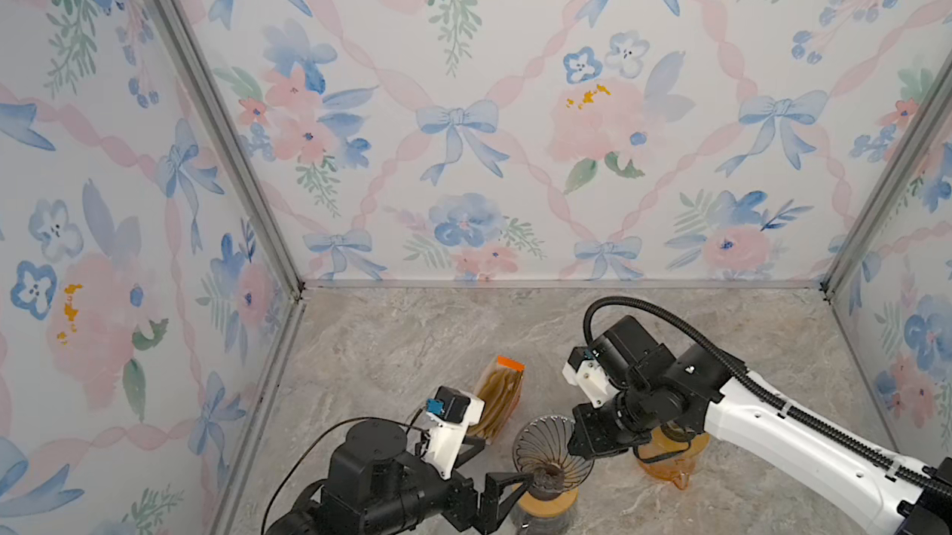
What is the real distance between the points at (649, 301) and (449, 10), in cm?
67.6
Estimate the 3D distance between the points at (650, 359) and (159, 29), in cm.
86.1
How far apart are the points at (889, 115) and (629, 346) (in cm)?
75.8
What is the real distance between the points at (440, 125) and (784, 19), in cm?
58.2
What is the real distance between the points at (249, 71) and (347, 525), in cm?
78.8
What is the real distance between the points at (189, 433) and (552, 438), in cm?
58.6
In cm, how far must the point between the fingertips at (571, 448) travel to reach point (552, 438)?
3.0
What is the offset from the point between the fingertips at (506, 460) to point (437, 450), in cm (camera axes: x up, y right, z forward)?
2.7, -7.2, -8.4
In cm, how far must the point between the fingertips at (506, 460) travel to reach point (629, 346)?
21.0
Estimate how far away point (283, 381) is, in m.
1.103
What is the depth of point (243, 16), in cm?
86.0
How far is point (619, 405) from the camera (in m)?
0.672
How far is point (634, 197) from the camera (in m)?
1.126
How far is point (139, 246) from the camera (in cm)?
78.2
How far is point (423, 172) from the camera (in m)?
1.081
